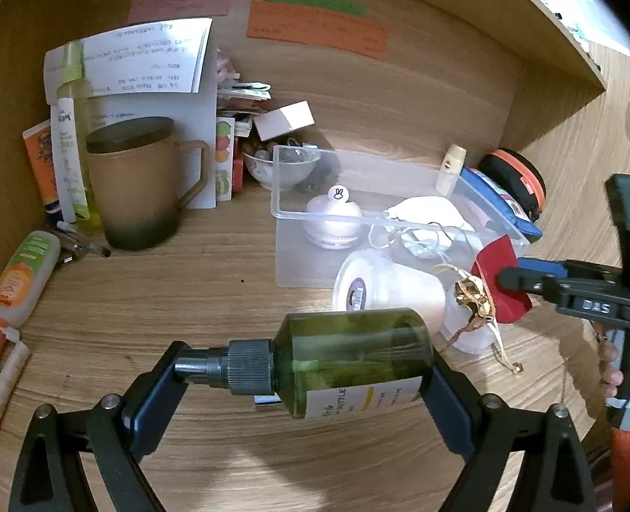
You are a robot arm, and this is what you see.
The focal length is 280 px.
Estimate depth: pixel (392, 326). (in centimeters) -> Depth: 9.6 centimeters.
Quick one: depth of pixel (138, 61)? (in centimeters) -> Pixel (138, 61) sits about 15.7 centimeters away.
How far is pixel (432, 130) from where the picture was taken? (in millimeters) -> The depth is 434 millimeters.
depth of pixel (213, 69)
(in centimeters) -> Around 20.2 centimeters.
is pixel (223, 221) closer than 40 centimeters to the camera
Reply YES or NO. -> YES
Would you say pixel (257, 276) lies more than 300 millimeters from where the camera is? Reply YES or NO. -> NO
